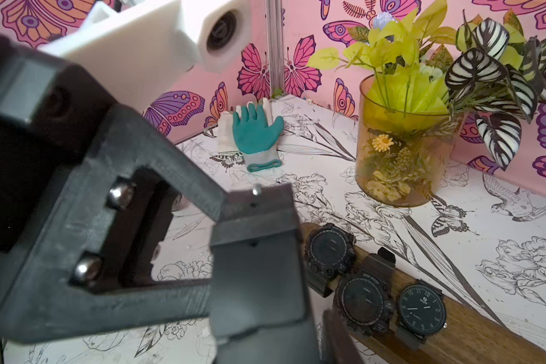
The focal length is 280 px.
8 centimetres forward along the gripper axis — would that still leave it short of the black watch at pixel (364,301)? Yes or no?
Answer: Yes.
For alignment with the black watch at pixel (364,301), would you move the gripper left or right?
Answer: The answer is right.
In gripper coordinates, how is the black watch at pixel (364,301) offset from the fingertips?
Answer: Go 7.0 centimetres right, 12.9 centimetres down and 11.9 centimetres forward.
